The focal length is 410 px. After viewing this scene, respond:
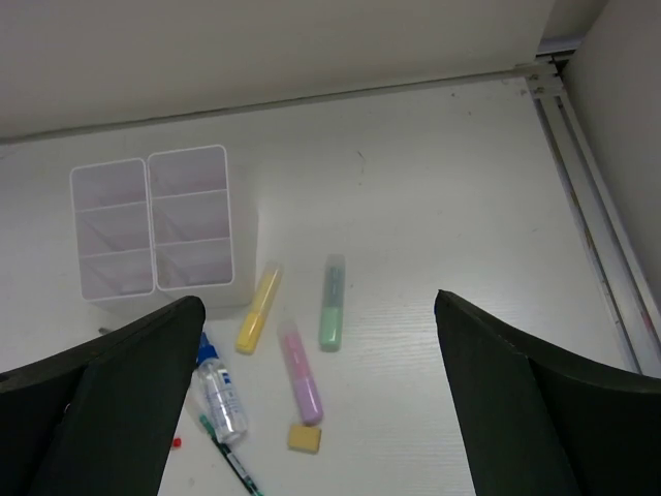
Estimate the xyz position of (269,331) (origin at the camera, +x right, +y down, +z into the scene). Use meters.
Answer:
(-0.078, 0.098, 0.498)

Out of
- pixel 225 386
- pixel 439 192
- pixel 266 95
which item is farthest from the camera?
pixel 266 95

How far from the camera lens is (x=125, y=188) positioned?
51.3 cm

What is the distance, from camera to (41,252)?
1.978 ft

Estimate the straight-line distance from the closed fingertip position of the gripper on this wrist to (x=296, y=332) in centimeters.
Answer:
35.2

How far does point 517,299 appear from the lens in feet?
1.557

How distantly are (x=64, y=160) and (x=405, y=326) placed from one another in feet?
2.061

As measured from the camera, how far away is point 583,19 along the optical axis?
59.7cm

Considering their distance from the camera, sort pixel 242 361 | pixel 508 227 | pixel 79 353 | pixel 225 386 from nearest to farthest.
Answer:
pixel 79 353
pixel 225 386
pixel 242 361
pixel 508 227

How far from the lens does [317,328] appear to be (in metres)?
0.492

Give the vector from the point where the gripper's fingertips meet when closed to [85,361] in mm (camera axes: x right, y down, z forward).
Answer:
(-47, 4, -64)

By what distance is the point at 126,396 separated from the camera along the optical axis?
0.310 ft

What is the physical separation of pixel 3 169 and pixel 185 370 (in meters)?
0.791

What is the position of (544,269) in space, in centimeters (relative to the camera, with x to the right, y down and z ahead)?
(25.4, 2.2, 48.6)

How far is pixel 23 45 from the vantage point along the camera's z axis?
0.589 metres

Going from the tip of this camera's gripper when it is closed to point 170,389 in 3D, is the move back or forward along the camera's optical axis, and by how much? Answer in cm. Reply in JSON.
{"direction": "back", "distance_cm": 3.0}

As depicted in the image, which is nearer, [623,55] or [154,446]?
[154,446]

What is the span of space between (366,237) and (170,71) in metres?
0.411

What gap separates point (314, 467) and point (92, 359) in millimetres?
395

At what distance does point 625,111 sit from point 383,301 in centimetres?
40.6

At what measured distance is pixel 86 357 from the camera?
0.287ft

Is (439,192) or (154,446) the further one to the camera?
(439,192)

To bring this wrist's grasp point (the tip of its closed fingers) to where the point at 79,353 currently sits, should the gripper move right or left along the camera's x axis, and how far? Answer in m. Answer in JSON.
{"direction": "left", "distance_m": 0.052}

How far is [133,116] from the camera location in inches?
28.26

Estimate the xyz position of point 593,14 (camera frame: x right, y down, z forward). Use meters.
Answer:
(0.384, -0.347, 0.594)

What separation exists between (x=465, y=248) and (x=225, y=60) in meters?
0.454

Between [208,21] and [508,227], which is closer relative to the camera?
[508,227]
